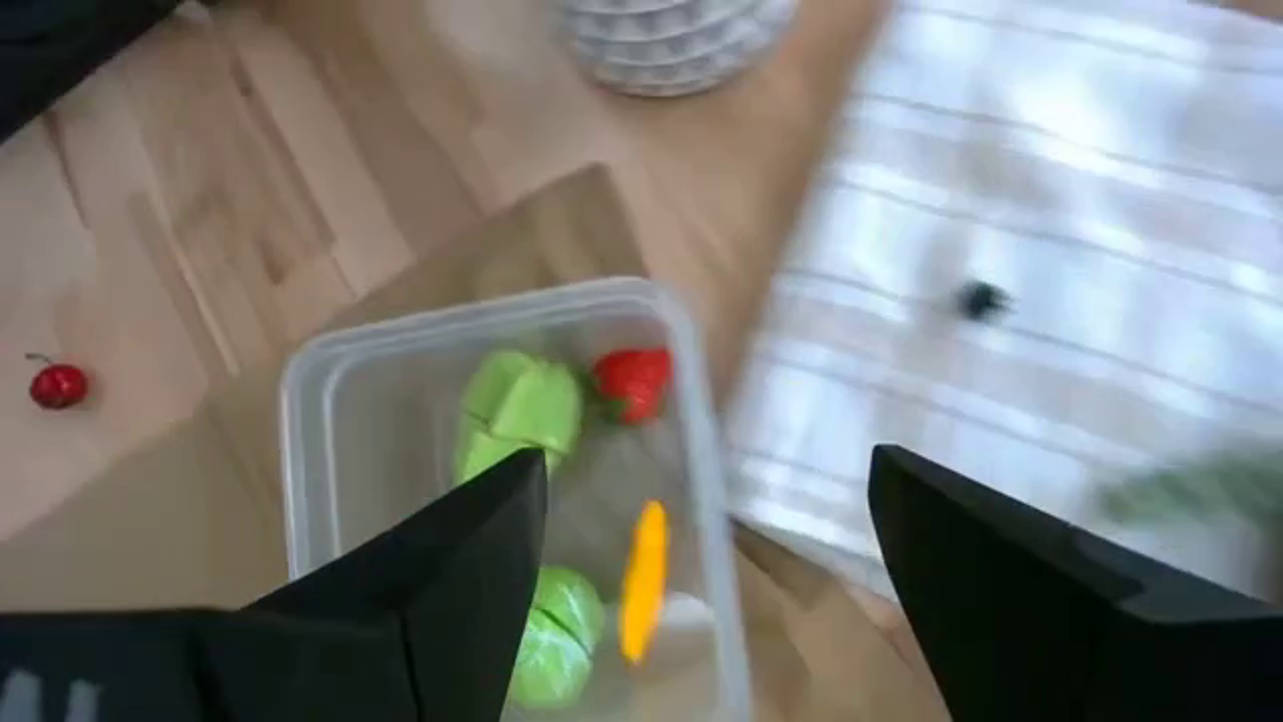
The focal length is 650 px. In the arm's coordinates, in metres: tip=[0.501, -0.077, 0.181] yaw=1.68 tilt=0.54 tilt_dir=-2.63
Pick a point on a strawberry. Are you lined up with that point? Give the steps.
Strawberry: at (634, 370)
Spot straight below the gripper: (770, 461)
Offset right in the picture: about -0.053 m
Offset up in the picture: about 0.036 m
Picture right, in the arm's axes = (cos(yaw), sin(yaw)) = (cos(1.68), sin(1.68)) = (-0.109, 0.994)
Picture up, in the arm's axes = (-sin(yaw), cos(yaw)) = (-0.994, -0.109)
Move = offset right * picture right + offset up * picture up = -0.053 * (-0.109, 0.994) + 0.036 * (-0.994, -0.109) = (-0.030, -0.057) m
New position = tip + move = (0.501, -0.077) + (-0.030, -0.057) = (0.471, -0.134) m
Distance to move = sqrt((-0.030)^2 + (-0.057)^2) = 0.064 m
Lined up (within 0.02 m)? 0.064 >= 0.02, so no
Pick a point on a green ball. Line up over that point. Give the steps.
Green ball: at (568, 614)
Spot straight below the gripper: (770, 461)
Offset right in the picture: about -0.077 m
Offset up in the picture: about -0.059 m
Picture right, in the arm's axes = (cos(yaw), sin(yaw)) = (cos(1.68), sin(1.68)) = (-0.109, 0.994)
Picture up, in the arm's axes = (-sin(yaw), cos(yaw)) = (-0.994, -0.109)
Move = offset right * picture right + offset up * picture up = -0.077 * (-0.109, 0.994) + (-0.059) * (-0.994, -0.109) = (0.067, -0.070) m
New position = tip + move = (0.501, -0.077) + (0.067, -0.070) = (0.568, -0.147) m
Distance to move = sqrt(0.067^2 + (-0.070)^2) = 0.097 m
Lined up to begin with (within 0.02 m)? 0.097 >= 0.02, so no
